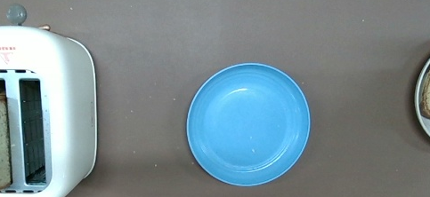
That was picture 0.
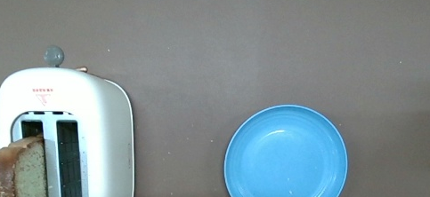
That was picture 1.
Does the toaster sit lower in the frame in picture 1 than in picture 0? yes
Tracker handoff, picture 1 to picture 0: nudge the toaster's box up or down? up
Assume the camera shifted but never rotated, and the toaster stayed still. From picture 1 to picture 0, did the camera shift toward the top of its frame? no
